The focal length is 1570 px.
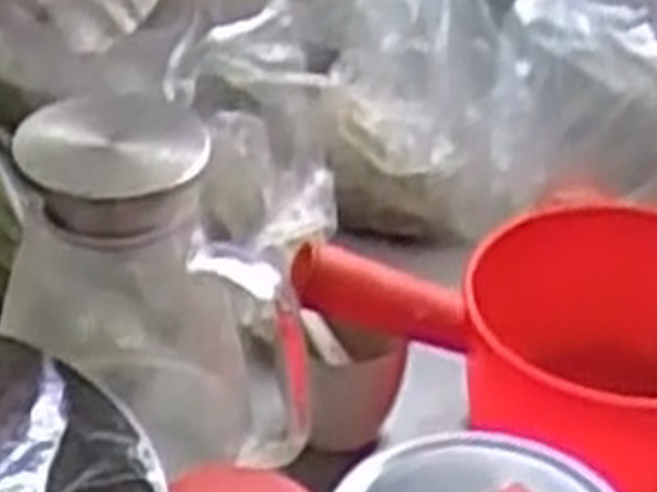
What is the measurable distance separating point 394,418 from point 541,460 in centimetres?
13.3

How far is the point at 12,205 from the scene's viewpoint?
946 millimetres

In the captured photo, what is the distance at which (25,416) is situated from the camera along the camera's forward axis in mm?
711

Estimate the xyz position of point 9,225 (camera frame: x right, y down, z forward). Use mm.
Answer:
(-195, -13, 959)

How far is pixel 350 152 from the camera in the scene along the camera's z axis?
1025 millimetres

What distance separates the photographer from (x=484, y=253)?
3.001ft

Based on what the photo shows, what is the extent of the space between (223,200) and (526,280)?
0.228m

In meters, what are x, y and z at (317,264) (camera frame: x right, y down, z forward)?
(-0.006, 0.010, 0.834)

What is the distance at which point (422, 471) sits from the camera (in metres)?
0.762

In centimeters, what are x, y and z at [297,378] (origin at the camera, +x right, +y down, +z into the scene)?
(-1.6, 6.8, 79.9)

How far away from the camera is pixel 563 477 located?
76.4cm

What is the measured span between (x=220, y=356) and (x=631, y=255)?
0.797 ft

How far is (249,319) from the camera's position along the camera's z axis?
94.0cm

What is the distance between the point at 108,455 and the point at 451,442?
0.179 meters

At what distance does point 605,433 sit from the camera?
844 millimetres

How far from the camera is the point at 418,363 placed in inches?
34.26
